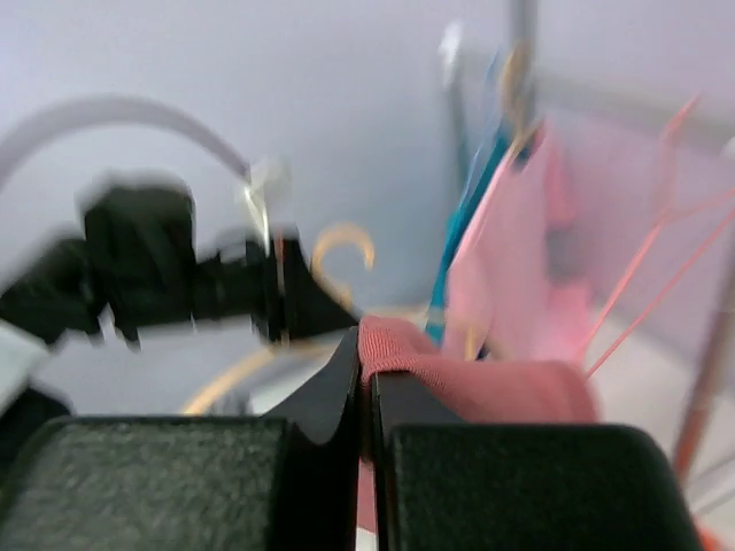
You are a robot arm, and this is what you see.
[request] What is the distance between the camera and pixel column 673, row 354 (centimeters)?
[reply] Depth: 76.1cm.
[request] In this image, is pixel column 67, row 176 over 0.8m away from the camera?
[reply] no
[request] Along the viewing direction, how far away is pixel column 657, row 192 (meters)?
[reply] I'd estimate 0.693m.
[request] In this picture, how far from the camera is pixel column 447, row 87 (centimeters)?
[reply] Its depth is about 76.9cm.
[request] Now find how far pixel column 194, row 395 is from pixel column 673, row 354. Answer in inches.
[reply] I'd say 34.2in.
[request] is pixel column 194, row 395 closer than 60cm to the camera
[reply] no
